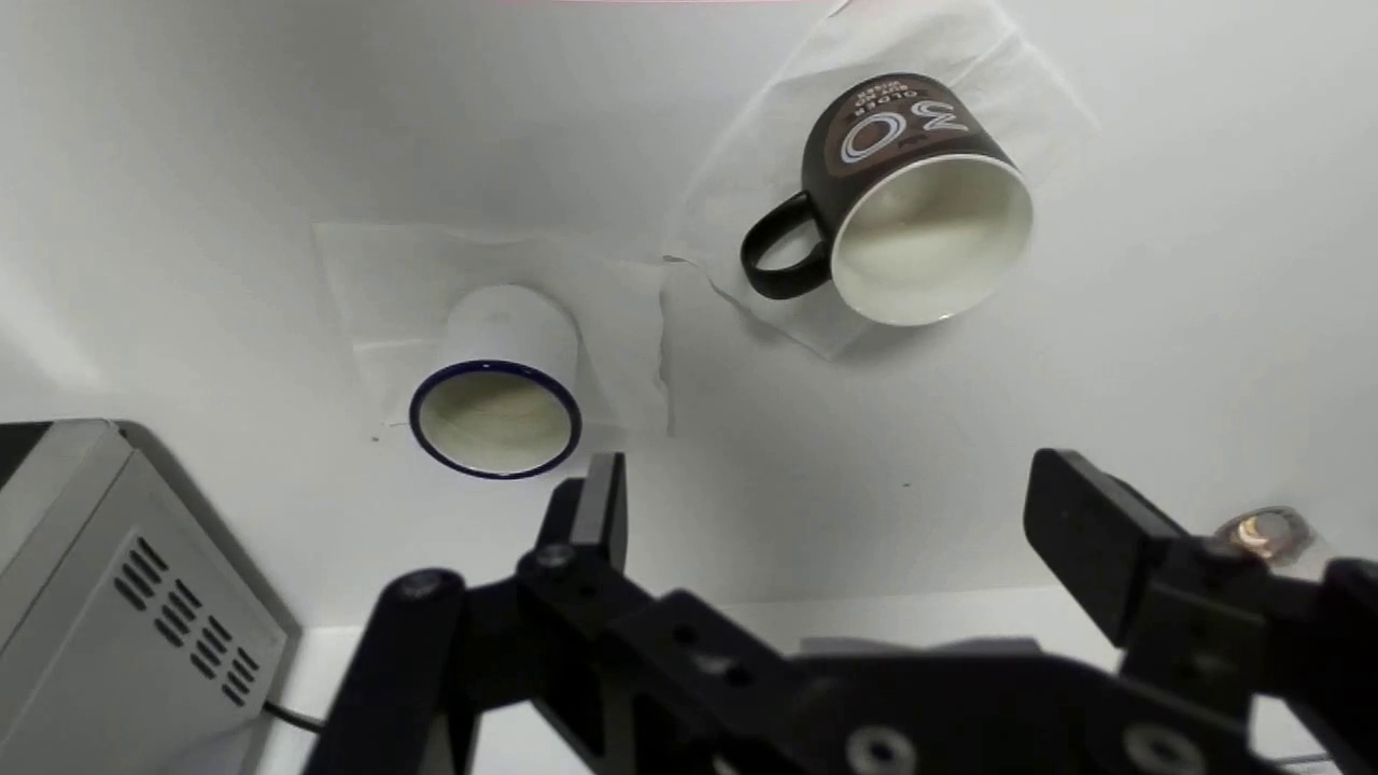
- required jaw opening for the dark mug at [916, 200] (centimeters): 11.2
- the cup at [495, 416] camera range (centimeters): 44.7
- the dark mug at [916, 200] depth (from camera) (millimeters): 404
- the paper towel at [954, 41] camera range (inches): 13.8
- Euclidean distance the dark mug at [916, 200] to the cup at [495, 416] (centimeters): 27.3
